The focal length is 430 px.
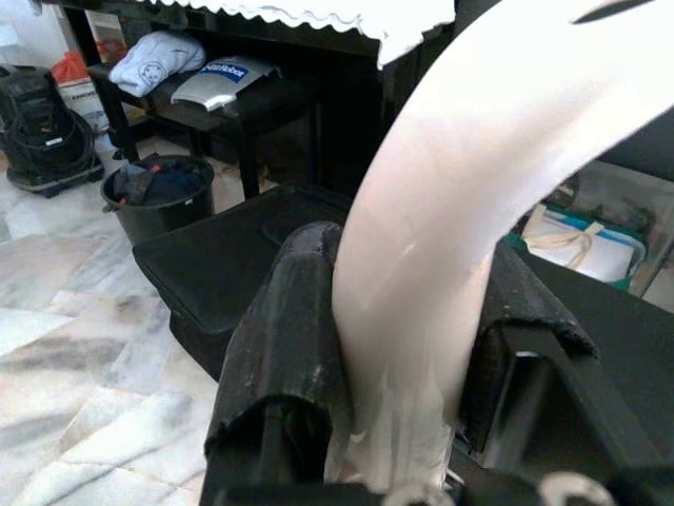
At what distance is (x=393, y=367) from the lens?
0.061 metres

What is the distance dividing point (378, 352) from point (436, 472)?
0.111 ft

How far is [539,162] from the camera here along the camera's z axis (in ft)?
0.228

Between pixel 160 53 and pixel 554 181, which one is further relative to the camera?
pixel 160 53

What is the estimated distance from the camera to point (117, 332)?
107.8cm

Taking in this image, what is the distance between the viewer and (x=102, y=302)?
1.162 metres

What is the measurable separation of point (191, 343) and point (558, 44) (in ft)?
3.311

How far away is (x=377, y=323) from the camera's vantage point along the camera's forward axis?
0.197 feet

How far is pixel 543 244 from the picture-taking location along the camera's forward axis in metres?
0.982

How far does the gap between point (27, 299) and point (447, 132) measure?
4.653ft

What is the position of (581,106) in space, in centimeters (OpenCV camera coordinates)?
(3.6, -2.1, 6.4)

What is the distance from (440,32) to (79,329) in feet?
3.662

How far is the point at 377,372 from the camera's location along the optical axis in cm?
6.3

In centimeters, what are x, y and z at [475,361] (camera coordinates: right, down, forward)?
(2.1, 1.8, 6.5)

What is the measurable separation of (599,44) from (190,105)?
1116 millimetres

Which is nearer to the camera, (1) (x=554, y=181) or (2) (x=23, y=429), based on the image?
(1) (x=554, y=181)

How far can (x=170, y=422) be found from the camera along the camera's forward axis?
892 millimetres

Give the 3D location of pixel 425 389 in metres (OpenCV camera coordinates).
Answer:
(0.013, 0.021, 0.063)

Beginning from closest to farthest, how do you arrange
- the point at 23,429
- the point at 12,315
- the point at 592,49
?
1. the point at 592,49
2. the point at 23,429
3. the point at 12,315

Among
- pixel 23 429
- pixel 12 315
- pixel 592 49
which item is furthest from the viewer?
pixel 12 315

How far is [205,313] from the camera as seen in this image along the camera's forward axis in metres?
0.799

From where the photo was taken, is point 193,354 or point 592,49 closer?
point 592,49

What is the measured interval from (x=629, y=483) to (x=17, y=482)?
107.5cm
